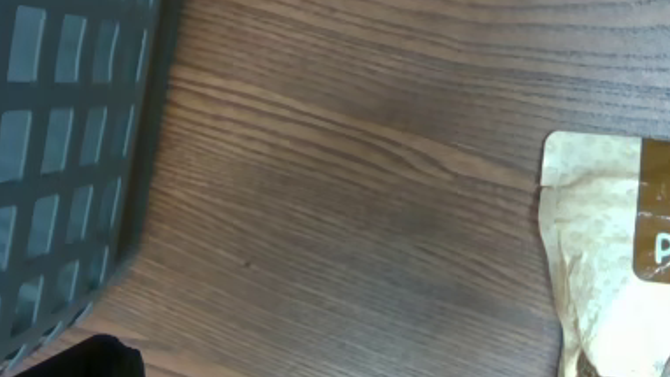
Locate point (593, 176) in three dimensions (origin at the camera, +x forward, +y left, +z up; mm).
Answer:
(253, -120, 6)

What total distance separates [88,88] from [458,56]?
16.7cm

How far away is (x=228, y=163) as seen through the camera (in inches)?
12.80

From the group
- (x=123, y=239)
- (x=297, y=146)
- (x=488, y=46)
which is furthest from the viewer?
(x=123, y=239)

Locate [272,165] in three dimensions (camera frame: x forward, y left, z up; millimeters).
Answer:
(317, 33, 13)

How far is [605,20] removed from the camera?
25.2 centimetres

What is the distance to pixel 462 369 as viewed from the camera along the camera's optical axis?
0.985 feet

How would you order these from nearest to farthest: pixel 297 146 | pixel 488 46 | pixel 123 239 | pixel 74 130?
1. pixel 74 130
2. pixel 488 46
3. pixel 297 146
4. pixel 123 239

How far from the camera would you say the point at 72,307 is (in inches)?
11.39

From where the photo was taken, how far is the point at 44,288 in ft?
0.851

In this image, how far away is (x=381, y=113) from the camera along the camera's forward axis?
293 millimetres

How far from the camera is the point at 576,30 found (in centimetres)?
25.7

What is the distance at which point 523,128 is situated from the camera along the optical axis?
10.71 inches

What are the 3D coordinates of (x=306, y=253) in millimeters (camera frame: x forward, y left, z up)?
(318, 15, -35)

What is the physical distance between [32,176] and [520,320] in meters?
0.228

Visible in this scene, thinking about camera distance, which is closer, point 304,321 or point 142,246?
point 304,321

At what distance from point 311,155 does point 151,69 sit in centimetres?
9.1

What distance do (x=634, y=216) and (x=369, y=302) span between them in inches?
5.62

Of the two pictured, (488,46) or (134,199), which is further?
(134,199)

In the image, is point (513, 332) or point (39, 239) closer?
point (39, 239)

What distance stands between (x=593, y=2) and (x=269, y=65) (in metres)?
0.168

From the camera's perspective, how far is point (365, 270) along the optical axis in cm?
30.9

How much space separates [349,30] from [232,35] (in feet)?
0.216
